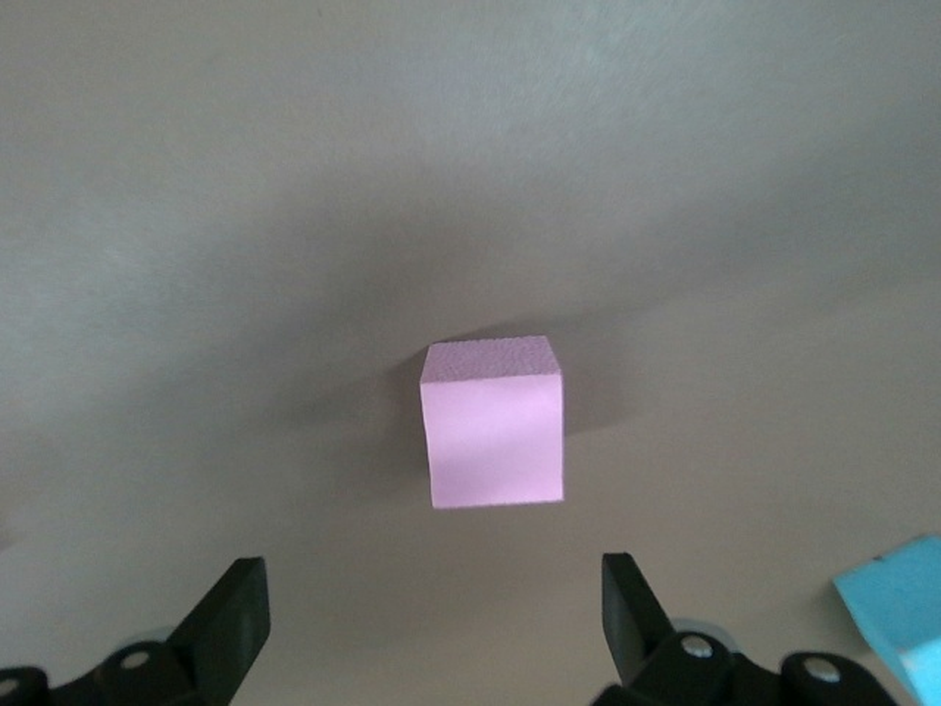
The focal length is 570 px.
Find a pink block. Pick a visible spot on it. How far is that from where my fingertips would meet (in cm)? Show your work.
Where the fingertips would meet: pixel (436, 562), depth ~ 16.4 cm
Pink block: pixel (491, 393), depth ~ 23.5 cm
Ahead = object depth - fingertip depth = 23.5 - 16.4 = 7.1 cm
Right of the fingertips ~ 1.8 cm
Down from the fingertips ~ -4.4 cm
Straight-line distance = sqrt(ahead**2 + right**2 + down**2) = sqrt(7.1**2 + 1.8**2 + (-4.4)**2) = 8.5 cm
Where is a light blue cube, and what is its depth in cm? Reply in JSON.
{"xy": [890, 594], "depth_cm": 32.5}
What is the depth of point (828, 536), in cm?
33.6
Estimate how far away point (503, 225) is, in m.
0.28
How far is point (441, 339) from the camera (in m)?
0.29
